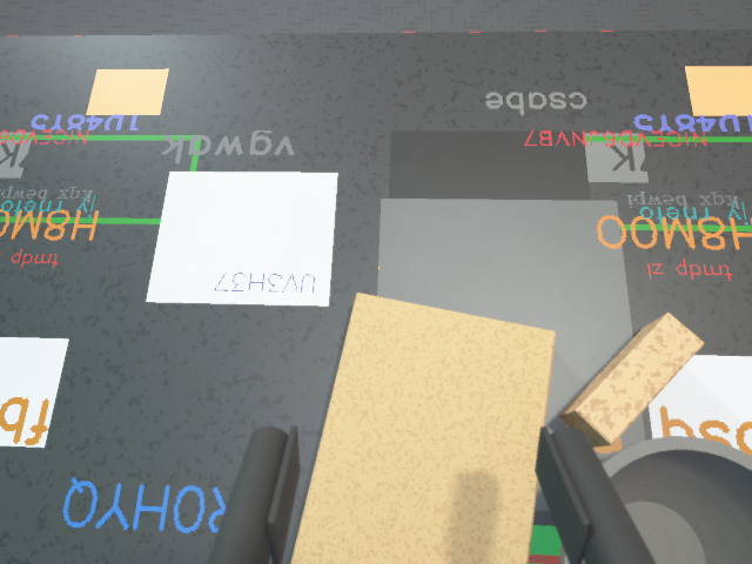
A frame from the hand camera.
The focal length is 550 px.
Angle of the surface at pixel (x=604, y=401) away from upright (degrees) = 90 deg
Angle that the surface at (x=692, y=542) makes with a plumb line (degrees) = 89 deg
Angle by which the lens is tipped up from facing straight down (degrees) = 19 deg
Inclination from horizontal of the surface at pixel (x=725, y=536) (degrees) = 53 deg
